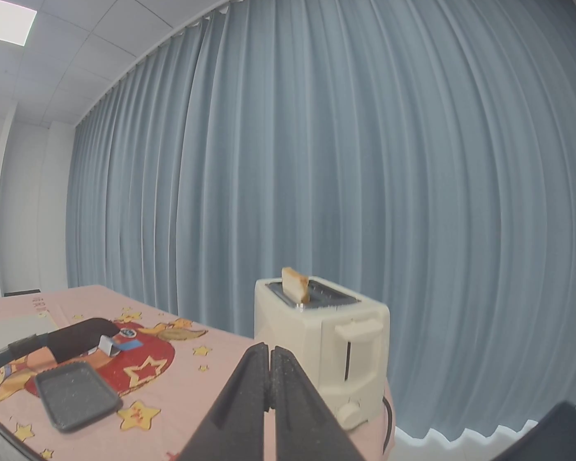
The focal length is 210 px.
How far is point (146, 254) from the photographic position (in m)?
1.354

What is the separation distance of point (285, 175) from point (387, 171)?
1.449ft

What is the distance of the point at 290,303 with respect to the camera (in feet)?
0.827

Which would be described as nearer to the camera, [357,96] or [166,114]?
[357,96]

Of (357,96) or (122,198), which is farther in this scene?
(122,198)

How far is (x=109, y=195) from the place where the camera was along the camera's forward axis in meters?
1.641

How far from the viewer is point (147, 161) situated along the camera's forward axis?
137.2cm

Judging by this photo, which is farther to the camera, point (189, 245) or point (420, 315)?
point (189, 245)

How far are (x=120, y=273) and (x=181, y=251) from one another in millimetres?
966

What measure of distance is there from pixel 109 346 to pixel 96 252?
224.0cm

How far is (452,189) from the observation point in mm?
704

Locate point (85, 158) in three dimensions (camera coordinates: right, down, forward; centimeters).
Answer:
(-266.3, -99.6, 204.0)

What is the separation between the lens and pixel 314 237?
0.889 m

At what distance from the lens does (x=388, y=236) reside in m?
0.816

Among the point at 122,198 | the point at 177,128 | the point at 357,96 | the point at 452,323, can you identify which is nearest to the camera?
the point at 452,323

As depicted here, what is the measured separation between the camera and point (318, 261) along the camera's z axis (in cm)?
88.6

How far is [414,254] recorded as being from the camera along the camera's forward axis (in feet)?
2.479

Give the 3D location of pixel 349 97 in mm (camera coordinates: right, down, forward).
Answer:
(278, -593, 852)

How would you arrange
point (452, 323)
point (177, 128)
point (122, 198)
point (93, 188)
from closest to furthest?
point (452, 323) → point (177, 128) → point (122, 198) → point (93, 188)

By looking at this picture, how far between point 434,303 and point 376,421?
692mm

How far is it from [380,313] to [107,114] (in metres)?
3.112

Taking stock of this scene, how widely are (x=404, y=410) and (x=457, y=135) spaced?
1226mm

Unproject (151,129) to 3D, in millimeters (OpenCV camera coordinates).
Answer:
(-1040, -797, 1373)
